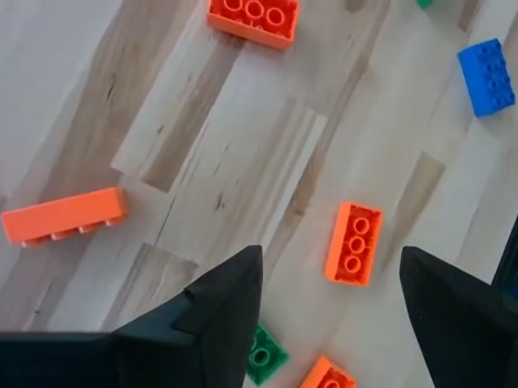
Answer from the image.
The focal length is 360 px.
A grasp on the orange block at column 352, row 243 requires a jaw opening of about 1.5in.
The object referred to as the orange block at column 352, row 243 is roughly 2.6in long.
